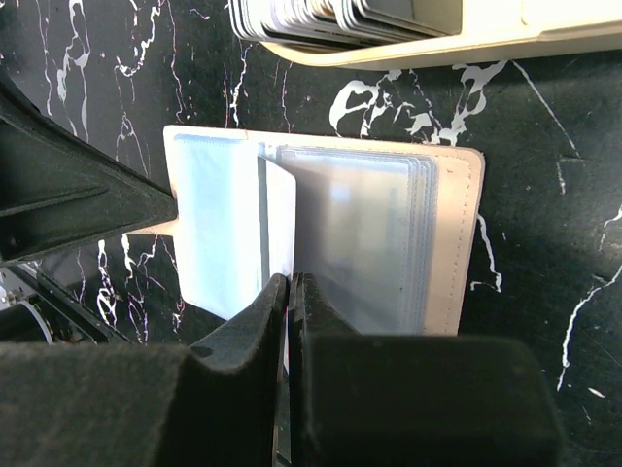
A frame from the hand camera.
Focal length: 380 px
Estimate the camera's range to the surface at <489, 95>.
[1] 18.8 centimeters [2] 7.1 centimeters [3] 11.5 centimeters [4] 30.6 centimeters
3
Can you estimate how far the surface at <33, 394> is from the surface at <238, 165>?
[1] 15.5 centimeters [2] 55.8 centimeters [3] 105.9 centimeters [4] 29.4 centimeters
1
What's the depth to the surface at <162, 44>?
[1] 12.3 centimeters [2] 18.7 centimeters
2
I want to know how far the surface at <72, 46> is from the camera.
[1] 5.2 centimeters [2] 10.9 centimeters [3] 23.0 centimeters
3
